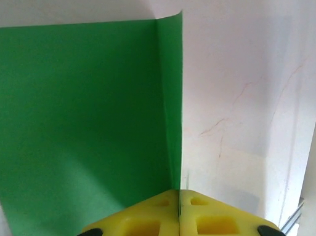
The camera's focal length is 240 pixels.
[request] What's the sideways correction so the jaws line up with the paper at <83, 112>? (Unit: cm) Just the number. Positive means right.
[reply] -4.5
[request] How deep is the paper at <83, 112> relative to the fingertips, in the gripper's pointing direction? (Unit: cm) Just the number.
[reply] 3.3
